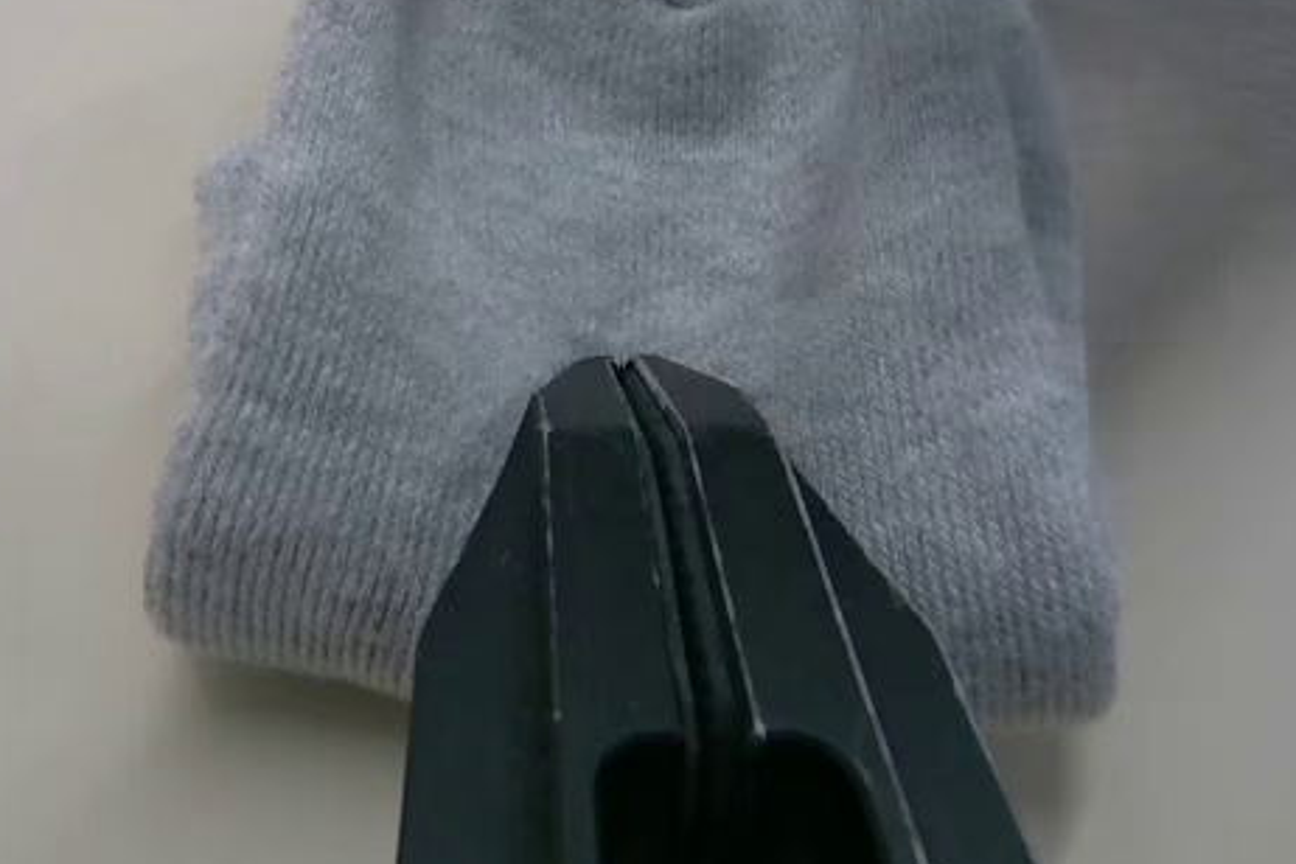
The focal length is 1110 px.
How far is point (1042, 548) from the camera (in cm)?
8.3
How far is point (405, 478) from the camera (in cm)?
8.9
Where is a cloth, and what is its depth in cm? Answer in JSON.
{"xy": [663, 71], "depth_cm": 13.0}
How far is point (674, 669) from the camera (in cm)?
6.0
